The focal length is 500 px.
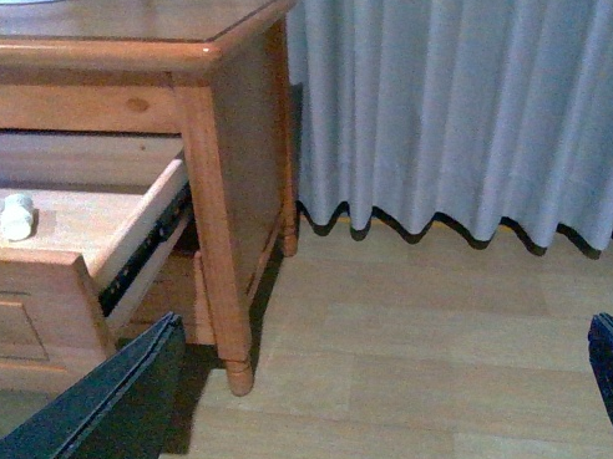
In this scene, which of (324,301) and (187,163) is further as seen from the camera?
(324,301)

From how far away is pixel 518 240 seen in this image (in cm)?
106.1

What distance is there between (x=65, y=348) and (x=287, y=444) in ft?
1.299

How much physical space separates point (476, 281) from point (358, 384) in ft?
1.132

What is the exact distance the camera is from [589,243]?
3.284ft

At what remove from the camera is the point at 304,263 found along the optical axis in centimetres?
102.2

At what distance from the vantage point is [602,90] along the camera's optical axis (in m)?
0.879

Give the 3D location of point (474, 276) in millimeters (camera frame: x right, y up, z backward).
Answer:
(332, -94, -965)

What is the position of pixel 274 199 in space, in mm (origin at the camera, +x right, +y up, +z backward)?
(-53, 51, -851)

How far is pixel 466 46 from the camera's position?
2.854 feet

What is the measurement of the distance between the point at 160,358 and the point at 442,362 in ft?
2.503

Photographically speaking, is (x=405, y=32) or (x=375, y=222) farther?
(x=375, y=222)

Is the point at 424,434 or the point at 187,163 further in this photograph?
the point at 424,434

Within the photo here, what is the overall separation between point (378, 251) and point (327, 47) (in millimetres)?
423

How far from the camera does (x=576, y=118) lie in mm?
871

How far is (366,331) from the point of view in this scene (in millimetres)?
855

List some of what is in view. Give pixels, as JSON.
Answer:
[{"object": "nightstand", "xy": [244, 166]}]

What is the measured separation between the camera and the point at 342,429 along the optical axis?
69.4 cm
